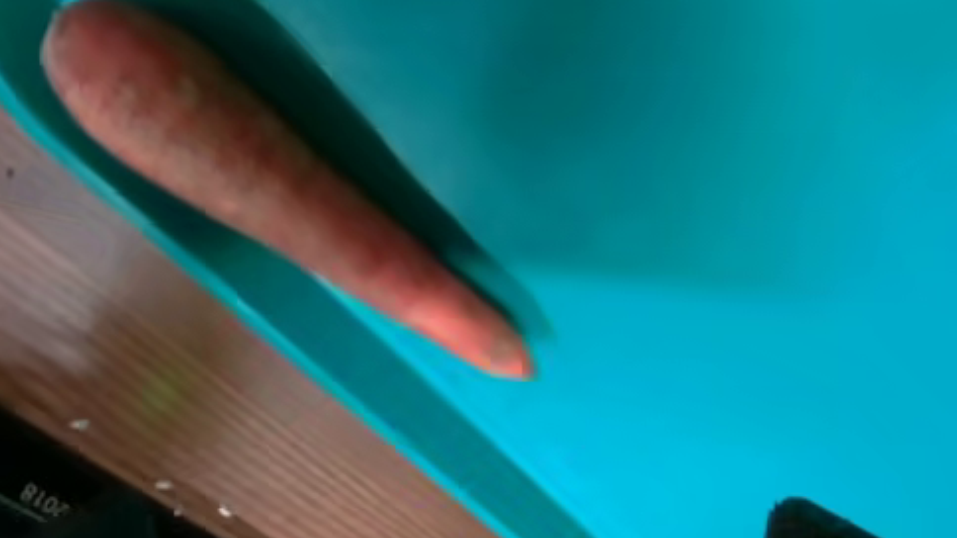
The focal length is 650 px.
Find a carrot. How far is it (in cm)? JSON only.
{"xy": [149, 89], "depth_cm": 11.9}
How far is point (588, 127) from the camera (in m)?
0.137
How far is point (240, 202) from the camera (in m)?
0.134
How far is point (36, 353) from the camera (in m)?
0.205
